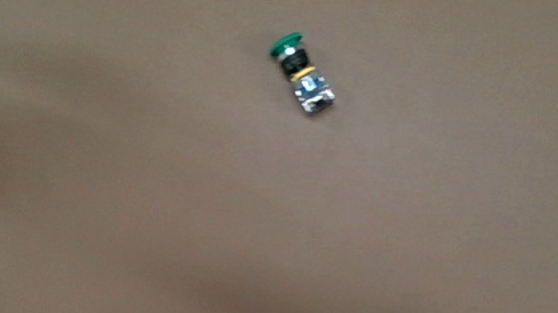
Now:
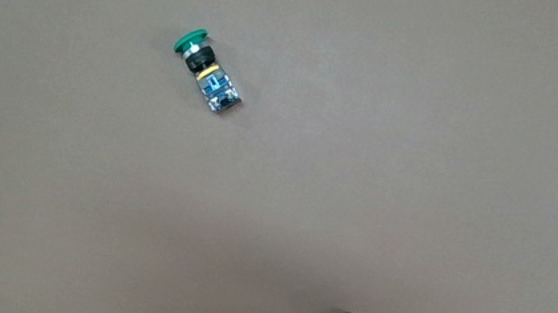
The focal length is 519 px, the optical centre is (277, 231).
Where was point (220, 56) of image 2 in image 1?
[314, 59]
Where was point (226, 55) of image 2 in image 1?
[319, 58]
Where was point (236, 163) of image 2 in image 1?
[328, 165]
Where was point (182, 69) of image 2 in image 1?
[275, 73]
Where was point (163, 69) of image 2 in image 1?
[257, 72]
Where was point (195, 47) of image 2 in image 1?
[290, 49]
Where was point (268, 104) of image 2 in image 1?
[361, 106]
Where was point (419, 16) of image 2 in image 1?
[516, 17]
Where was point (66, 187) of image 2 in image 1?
[157, 188]
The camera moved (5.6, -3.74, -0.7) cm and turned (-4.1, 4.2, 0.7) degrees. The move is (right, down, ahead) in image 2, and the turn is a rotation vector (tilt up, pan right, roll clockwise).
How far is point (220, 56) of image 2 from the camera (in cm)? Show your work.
In image 1: (314, 59)
Lens distortion: small
Without the rotation = (314, 59) rotated by (4.1, -4.2, -0.7) degrees = (274, 17)
Parallax in x = 274 − 220 = 54 px
Pixels from centre = 274 − 277 = -3 px
Depth = (focal length × move right − pixels from centre × move ahead) / parallax = (519 × 5.6 − (-3) × (-0.7)) / 54 = (2906.4 − 2.1) / 54 = 2904.3 / 54 = 53.8 cm
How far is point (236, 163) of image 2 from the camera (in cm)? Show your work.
In image 1: (328, 165)
Lens distortion: small
Without the rotation = (328, 165) rotated by (4.1, -4.2, -0.7) degrees = (289, 127)
Parallax in x = 289 − 236 = 53 px
Pixels from centre = 289 − 277 = 12 px
Depth = (focal length × move right − pixels from centre × move ahead) / parallax = (519 × 5.6 − 12 × (-0.7)) / 53 = (2906.4 − (-8.4)) / 53 = 2914.8 / 53 = 55.0 cm
